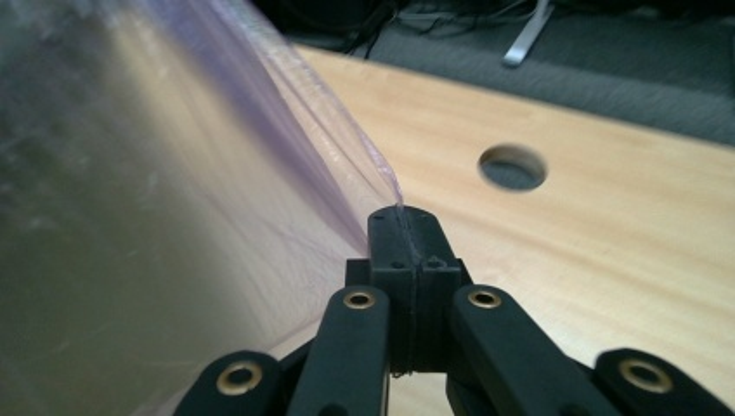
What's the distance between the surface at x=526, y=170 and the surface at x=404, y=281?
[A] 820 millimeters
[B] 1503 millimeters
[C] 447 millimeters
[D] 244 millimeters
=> D
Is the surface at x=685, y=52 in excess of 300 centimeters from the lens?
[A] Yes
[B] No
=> B
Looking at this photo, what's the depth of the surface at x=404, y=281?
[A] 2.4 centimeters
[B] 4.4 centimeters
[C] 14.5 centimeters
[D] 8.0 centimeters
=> D
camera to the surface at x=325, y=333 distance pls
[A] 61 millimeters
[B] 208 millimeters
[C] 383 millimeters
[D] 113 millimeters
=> A
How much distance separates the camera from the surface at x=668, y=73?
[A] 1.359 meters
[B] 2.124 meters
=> A
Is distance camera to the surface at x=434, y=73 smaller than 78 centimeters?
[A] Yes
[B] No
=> B
